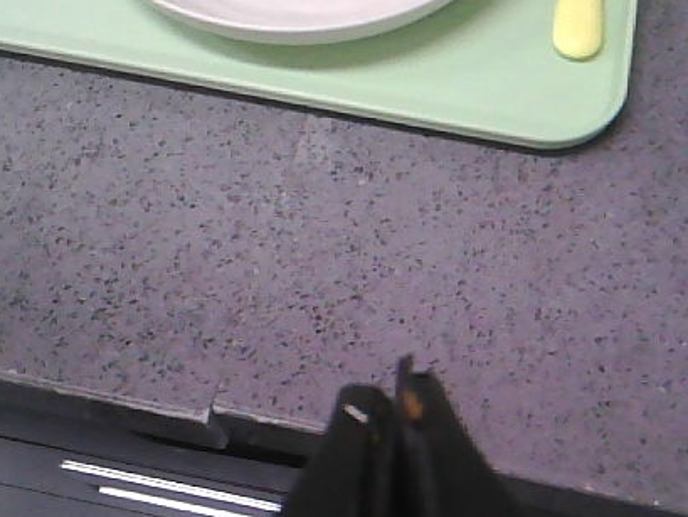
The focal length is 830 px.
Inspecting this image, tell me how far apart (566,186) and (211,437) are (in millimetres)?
172

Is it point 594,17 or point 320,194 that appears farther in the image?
point 594,17

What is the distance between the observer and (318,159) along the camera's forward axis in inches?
13.73

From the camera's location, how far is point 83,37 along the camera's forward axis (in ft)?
1.245

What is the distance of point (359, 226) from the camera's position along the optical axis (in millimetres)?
333

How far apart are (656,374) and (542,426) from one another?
1.85 inches

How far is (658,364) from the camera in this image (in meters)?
0.301

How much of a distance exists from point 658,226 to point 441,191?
87mm

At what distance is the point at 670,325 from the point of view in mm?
307

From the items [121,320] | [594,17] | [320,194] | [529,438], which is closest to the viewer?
[529,438]

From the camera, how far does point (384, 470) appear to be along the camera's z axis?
0.091 metres

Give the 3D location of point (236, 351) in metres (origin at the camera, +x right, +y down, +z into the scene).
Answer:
(-0.040, 0.034, 0.312)

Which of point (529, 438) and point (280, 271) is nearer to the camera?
point (529, 438)

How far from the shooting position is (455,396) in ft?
0.983

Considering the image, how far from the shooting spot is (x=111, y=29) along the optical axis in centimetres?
38.2

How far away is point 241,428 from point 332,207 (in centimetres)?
9.3

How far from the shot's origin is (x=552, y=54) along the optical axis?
0.365m

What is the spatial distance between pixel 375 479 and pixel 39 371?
9.93 inches

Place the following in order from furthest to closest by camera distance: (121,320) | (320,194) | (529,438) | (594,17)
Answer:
(594,17), (320,194), (121,320), (529,438)

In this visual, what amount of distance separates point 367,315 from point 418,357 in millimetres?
25

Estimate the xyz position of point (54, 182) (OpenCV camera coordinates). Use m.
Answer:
(-0.120, -0.032, 0.349)

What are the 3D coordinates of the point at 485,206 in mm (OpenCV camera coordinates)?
(57, -21, 334)

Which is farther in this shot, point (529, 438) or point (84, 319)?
point (84, 319)
